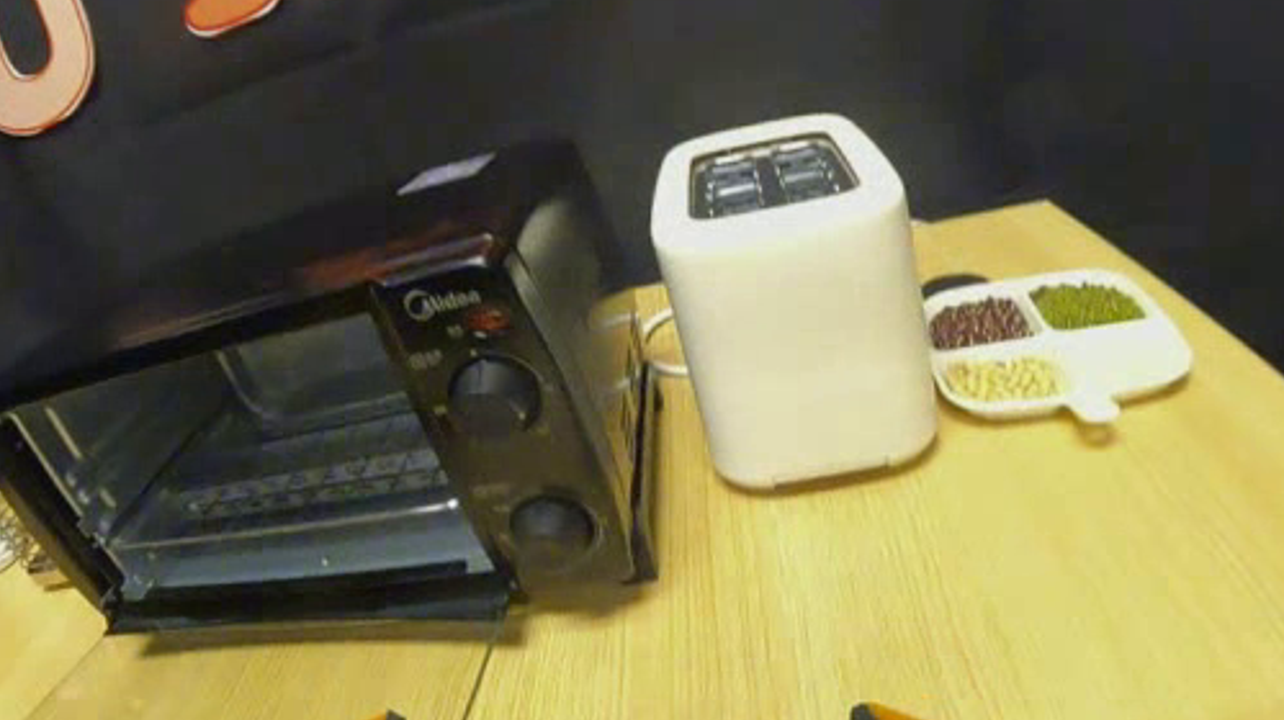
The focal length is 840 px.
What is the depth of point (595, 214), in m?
0.506
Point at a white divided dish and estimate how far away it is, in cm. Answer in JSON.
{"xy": [1112, 358], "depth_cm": 40.4}
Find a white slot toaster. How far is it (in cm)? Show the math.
Pixel: (780, 212)
Opposite edges: (674, 320), (917, 278)
Span in pixels = sqrt((917 - 674)^2 + (320 - 278)^2) = 247 px
True span ≈ 11.3 cm
Distance from the camera = focal length * true span / span in pixels = 840 * 11.3 / 247 = 38.4 cm
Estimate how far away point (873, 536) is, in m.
0.365
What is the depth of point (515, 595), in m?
0.365
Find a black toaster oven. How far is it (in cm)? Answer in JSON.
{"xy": [335, 435], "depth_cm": 50.7}
